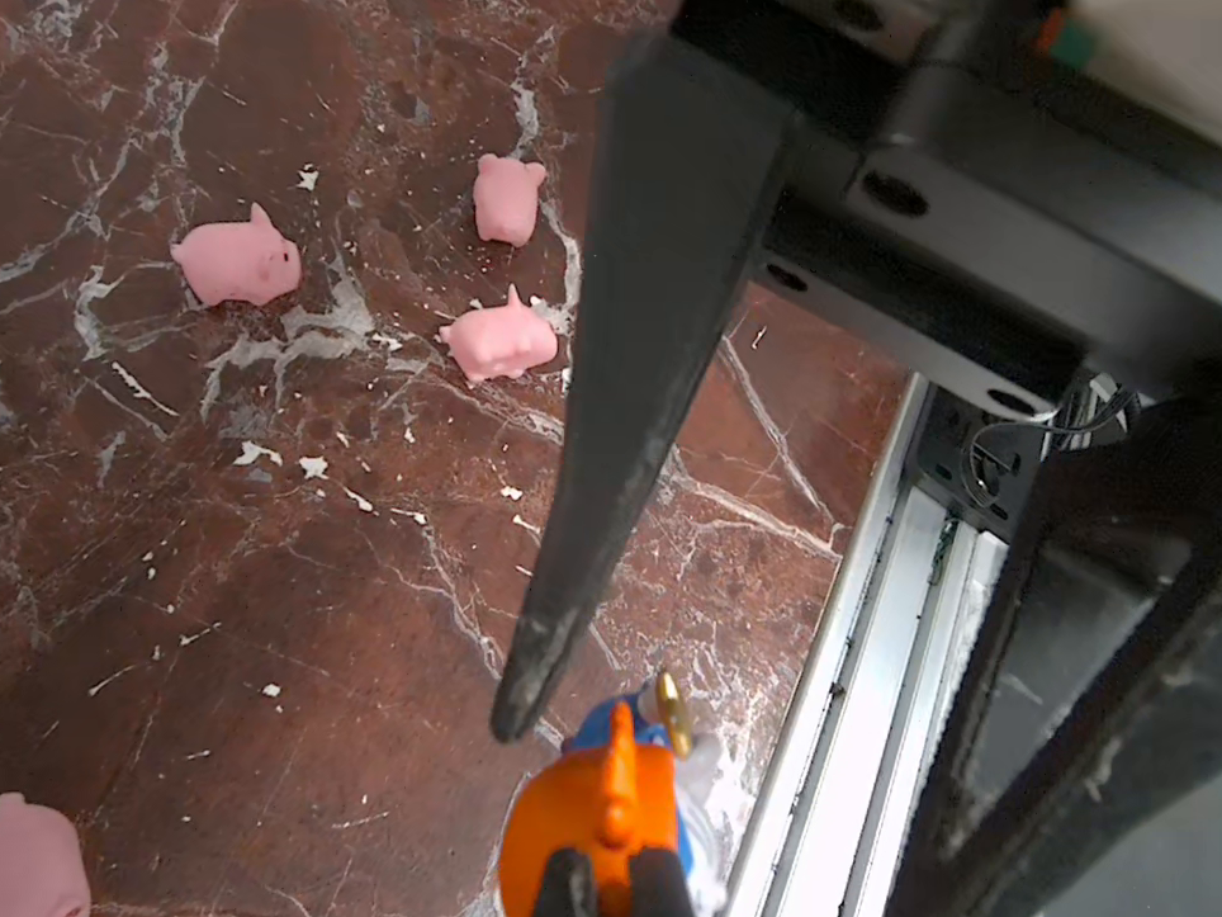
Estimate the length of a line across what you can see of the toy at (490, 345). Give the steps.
Real size ≈ 4.2 cm
Opposite edges: (458, 364), (541, 317)
Size in the image = √((541 − 458)² + (364 − 317)²) = 95 px
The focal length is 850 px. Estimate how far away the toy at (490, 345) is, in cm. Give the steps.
Depth = focal length × real size / size in the image = 850 × 4.2 / 95 = 37.6 cm
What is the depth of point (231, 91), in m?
0.420
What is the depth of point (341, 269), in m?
0.396
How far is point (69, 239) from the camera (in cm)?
35.7
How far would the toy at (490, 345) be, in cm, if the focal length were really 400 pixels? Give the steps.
Depth = focal length × real size / size in the image = 400 × 4.2 / 95 = 17.7 cm
